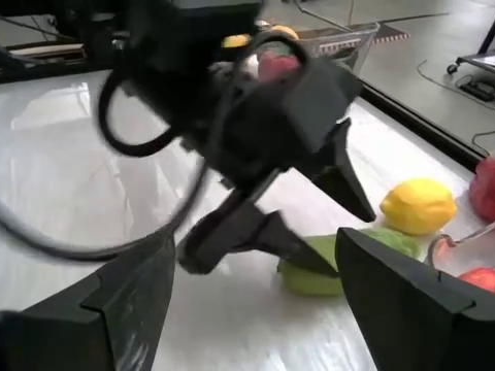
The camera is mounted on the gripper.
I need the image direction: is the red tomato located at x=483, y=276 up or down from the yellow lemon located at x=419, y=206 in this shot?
down
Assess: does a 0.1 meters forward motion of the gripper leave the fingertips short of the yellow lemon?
yep
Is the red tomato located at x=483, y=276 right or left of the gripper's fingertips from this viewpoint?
right
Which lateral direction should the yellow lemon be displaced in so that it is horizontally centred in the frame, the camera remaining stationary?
left
